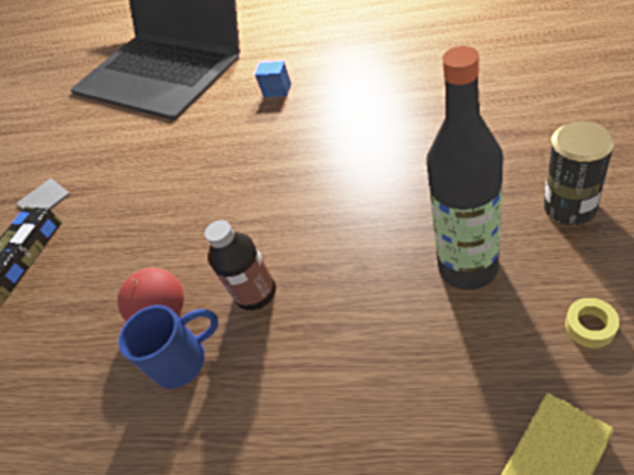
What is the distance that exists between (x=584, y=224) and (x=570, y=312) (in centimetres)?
14.7

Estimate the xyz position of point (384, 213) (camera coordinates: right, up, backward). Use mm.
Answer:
(97, 33, -744)

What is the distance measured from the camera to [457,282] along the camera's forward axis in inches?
24.75

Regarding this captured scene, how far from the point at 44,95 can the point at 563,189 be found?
3.536 ft

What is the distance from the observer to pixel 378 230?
0.728 metres

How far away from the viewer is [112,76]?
114.6 cm

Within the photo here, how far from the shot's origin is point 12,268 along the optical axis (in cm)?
82.3

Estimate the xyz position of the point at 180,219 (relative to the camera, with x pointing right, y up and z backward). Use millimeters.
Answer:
(-209, 27, -837)

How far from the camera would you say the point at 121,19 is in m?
1.345

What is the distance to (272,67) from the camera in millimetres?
956

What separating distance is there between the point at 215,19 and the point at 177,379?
75.6 centimetres

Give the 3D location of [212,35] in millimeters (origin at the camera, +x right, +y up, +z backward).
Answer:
(-212, 416, -1108)

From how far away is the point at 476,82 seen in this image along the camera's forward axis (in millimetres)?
441

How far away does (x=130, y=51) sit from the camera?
1200mm

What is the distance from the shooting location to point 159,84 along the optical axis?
1.083 metres
